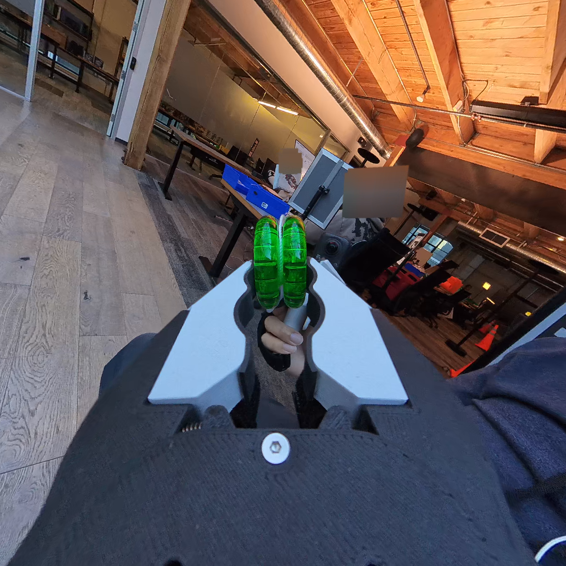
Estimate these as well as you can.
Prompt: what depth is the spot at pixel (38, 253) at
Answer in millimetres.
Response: 1185 millimetres

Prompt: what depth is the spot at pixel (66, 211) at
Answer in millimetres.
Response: 1599 millimetres

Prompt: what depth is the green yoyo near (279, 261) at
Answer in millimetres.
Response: 127 millimetres

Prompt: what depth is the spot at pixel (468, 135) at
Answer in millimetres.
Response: 4471 millimetres

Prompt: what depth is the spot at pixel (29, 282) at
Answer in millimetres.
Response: 1032 millimetres

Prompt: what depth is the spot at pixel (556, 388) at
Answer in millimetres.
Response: 222 millimetres

